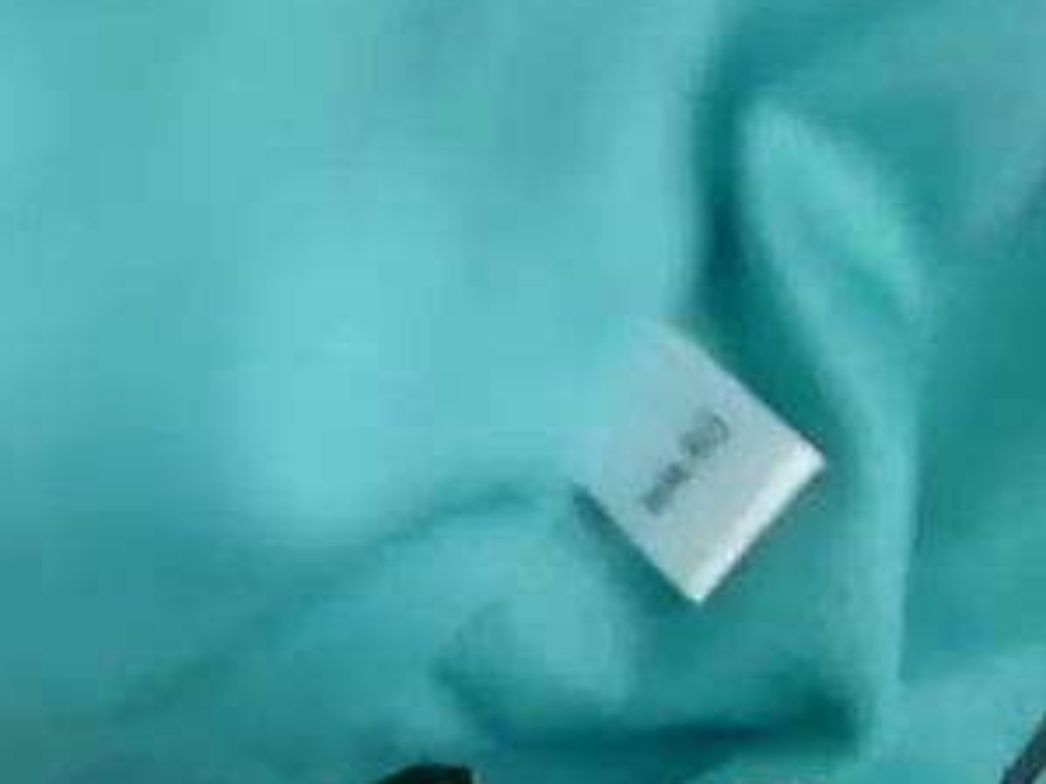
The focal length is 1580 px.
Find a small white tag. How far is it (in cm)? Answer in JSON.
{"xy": [697, 474], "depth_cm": 12.8}
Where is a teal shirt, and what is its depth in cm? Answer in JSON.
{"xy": [844, 85], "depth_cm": 11.9}
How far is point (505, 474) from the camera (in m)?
0.13
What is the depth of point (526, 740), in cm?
13.7
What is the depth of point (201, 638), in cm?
13.5
